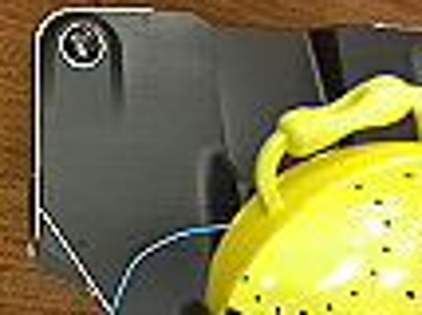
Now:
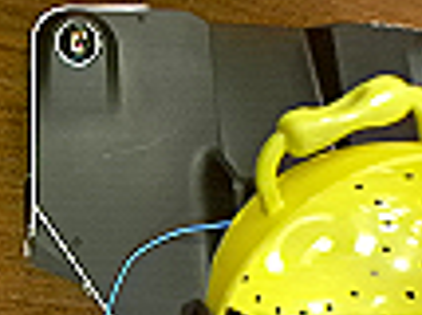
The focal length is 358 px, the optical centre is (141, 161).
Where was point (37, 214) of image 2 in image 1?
moved
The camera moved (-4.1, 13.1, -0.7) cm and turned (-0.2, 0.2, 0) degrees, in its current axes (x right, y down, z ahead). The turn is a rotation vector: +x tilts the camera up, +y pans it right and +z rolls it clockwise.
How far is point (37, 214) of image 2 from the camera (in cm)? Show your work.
In image 1: it moved, so can't triangulate
Depth by eye ≈ 40.6 cm
